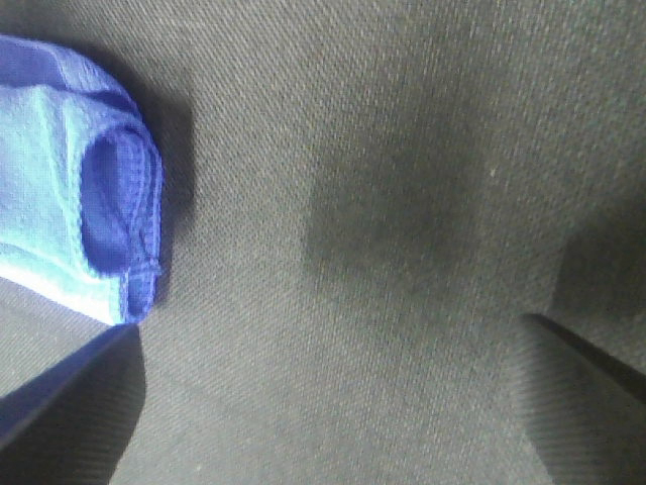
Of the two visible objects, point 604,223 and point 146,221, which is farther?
point 146,221

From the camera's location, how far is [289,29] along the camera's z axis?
14.9cm

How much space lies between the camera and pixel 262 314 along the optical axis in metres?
0.175

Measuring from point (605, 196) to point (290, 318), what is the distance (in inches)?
3.93

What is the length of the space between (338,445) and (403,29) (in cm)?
13.3

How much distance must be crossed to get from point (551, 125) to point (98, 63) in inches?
5.96

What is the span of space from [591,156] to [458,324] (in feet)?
0.188

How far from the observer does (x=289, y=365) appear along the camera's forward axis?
0.571 ft

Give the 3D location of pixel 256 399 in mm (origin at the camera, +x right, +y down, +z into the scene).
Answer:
(-24, 63, 184)

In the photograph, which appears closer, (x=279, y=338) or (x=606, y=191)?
(x=606, y=191)

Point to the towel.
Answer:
[92, 202]

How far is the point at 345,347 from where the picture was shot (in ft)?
0.536

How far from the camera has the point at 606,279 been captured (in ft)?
0.426

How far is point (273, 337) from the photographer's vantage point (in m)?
0.175

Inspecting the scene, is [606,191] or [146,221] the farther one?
[146,221]

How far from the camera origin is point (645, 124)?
0.117 meters

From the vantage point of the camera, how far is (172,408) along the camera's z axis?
0.672 ft

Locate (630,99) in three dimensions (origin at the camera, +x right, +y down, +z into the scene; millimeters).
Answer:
(70, -29, 117)
